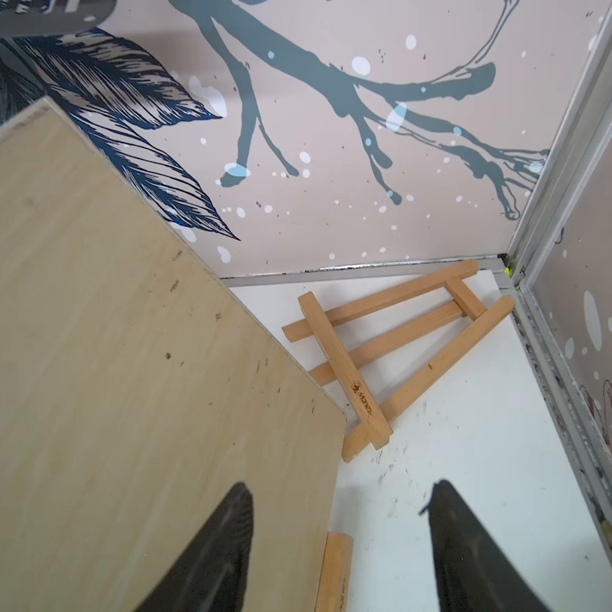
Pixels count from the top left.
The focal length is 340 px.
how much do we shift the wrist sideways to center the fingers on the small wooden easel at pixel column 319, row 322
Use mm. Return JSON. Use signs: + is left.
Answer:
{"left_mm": 30}
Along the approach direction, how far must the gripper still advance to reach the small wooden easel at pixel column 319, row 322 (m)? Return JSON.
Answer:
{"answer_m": 0.296}
